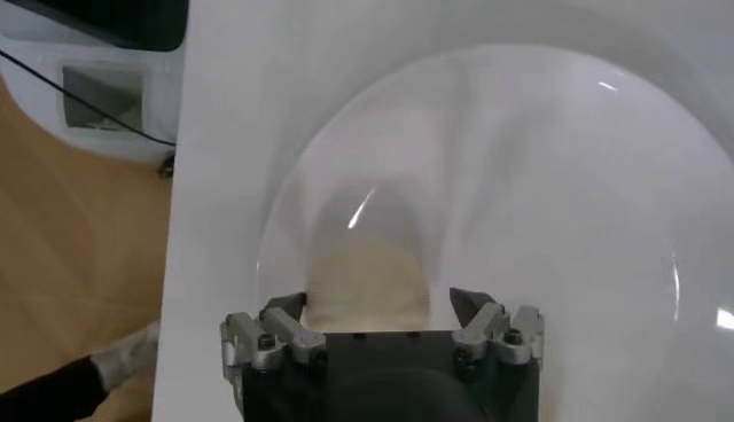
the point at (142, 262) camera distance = 103.5 cm
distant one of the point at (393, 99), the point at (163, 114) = the point at (163, 114)
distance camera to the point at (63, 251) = 103.8 cm
